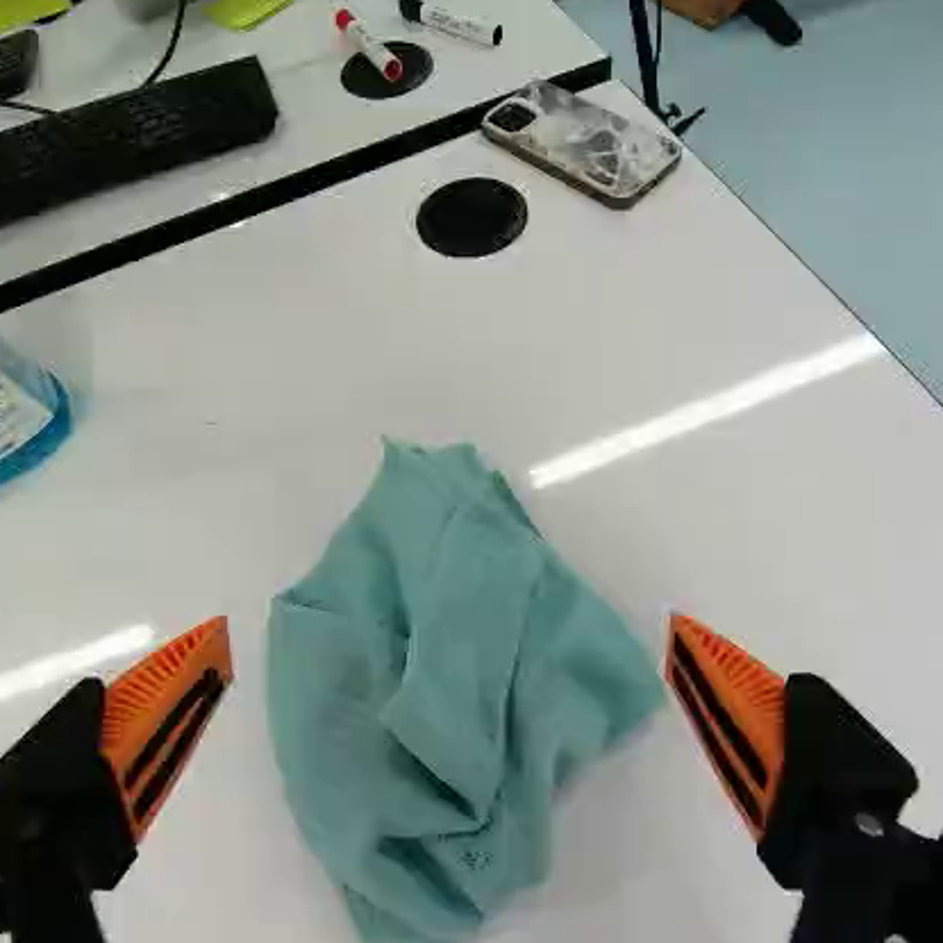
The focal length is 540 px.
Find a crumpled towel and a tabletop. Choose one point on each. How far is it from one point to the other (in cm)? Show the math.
Crumpled towel: at (444, 703), depth ≈ 23.8 cm
Tabletop: at (239, 850), depth ≈ 26.4 cm
Difference in the image plane ≈ 12.9 cm
Depth difference = 26.4 - 23.8 = 2.6 cm
Total distance = sqrt(difference in the image plane^2 + depth difference^2) = sqrt(12.9^2 + 2.6^2) = 13.2 cm
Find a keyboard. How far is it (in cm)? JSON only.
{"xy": [57, 160], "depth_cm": 47.2}
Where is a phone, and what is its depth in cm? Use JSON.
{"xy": [585, 146], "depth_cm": 44.5}
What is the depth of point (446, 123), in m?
0.49
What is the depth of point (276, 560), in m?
0.33
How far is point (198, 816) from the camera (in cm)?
27.2
